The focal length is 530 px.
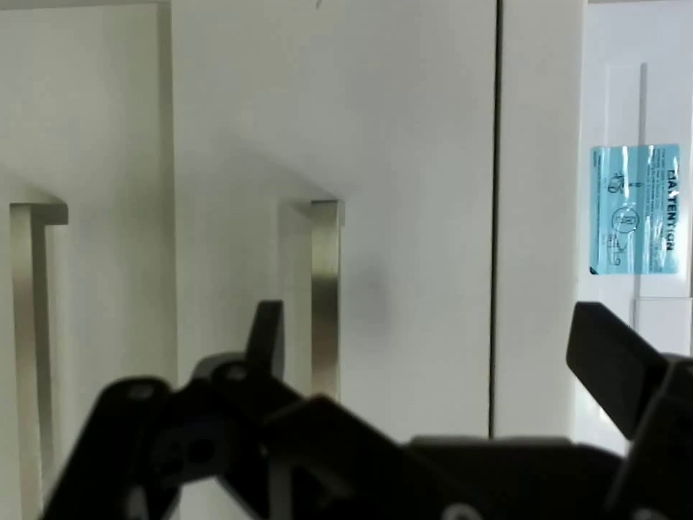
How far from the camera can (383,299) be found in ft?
0.885

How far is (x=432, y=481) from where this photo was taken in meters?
0.076

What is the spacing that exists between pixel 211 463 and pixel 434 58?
216mm

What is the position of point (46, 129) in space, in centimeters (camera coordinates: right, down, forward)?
(-17.7, -7.7, 30.6)

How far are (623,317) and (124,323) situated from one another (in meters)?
0.352

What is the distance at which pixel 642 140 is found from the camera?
1.303 ft

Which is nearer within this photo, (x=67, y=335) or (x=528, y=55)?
(x=528, y=55)

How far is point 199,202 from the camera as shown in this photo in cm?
27.5

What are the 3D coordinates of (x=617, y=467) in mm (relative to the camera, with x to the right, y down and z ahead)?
(42, 32, 84)

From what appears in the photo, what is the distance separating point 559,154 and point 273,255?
0.481 ft

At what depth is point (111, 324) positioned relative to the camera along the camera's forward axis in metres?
0.304

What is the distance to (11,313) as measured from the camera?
0.308 metres

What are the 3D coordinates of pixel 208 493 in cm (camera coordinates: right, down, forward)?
(-7.4, 12.6, 28.3)

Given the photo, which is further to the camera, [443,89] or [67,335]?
[67,335]

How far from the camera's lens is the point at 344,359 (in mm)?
277

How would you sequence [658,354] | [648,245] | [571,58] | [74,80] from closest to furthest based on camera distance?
[658,354] < [571,58] < [74,80] < [648,245]

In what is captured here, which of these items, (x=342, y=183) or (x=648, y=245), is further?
(x=648, y=245)

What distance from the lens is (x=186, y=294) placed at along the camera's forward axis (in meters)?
0.276

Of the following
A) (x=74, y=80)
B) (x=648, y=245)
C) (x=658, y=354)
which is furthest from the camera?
(x=648, y=245)

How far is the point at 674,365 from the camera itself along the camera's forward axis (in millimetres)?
123

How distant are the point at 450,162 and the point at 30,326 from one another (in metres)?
0.240

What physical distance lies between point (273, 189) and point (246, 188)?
15 mm

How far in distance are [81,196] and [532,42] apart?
25.5cm
